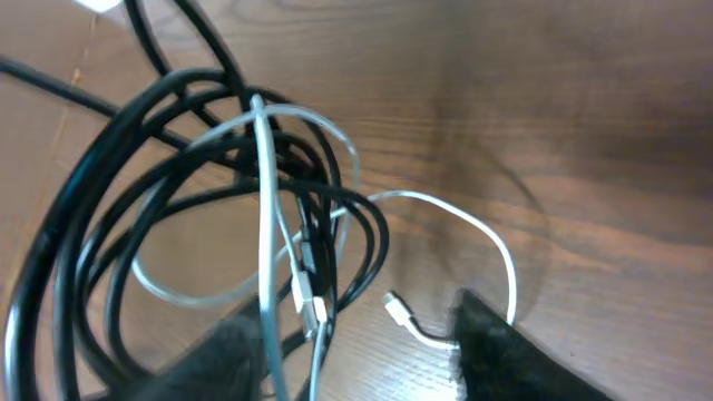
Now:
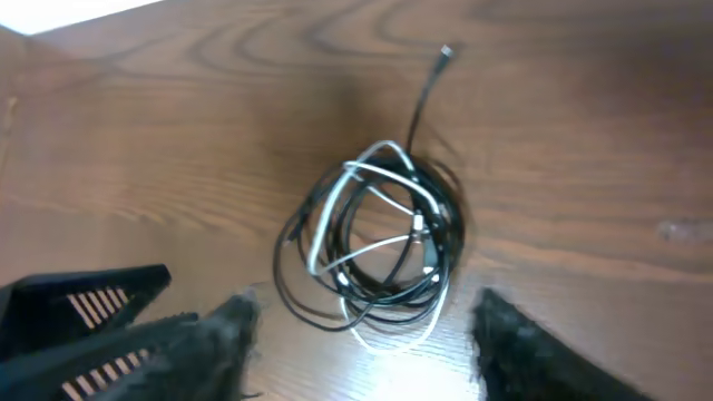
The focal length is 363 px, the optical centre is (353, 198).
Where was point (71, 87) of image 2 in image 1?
[122, 56]
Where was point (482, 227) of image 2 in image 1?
[565, 206]
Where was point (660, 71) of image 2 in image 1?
out of view
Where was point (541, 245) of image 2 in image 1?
[669, 237]
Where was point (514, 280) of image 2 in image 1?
[614, 289]
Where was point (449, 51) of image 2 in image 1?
out of view
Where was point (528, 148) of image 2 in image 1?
[650, 87]
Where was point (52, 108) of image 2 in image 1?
[105, 77]
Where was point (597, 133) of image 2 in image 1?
out of view
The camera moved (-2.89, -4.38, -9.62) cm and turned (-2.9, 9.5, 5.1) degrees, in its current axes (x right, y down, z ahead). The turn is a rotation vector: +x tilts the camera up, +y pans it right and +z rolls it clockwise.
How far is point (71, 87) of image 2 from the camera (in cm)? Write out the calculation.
Same point in image 1: (122, 56)
Lens distortion: small
Without the rotation = (122, 56) rotated by (2.9, -9.5, -5.1) degrees = (4, 40)
Disparity in x = 4 - 71 = -67 px
Pixels from centre = 4 - 353 = -349 px
Depth = (focal length × move right - pixels from centre × move ahead) / disparity = (363 × (-2.89) - (-349) × (-9.62)) / (-67) = (-1049.07 - 3357.38) / (-67) = -4406.45 / (-67) = 65.8 cm
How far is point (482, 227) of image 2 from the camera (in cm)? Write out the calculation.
Same point in image 1: (565, 206)
Lens distortion: small
Without the rotation = (565, 206) rotated by (2.9, -9.5, -5.1) degrees = (490, 173)
Disparity in y = 173 - 227 = -54 px
Pixels from centre = 173 - 198 = -25 px
Depth = (focal length × move down - pixels from centre × move ahead) / disparity = (363 × (-4.38) - (-25) × (-9.62)) / (-54) = (-1589.94 - 240.5) / (-54) = -1830.44 / (-54) = 33.9 cm
